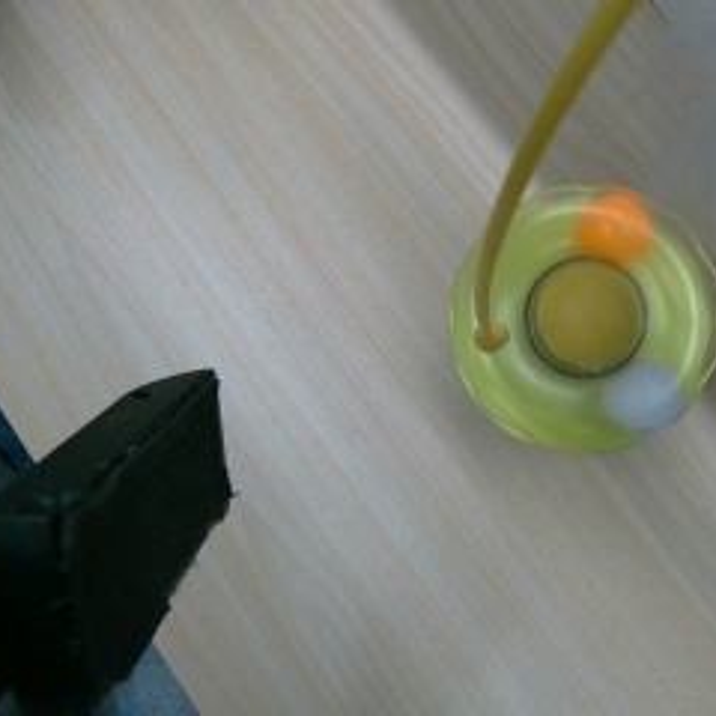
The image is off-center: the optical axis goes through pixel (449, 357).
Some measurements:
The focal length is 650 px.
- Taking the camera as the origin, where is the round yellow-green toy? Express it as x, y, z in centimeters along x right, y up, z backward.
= (4.2, 1.2, -20.1)
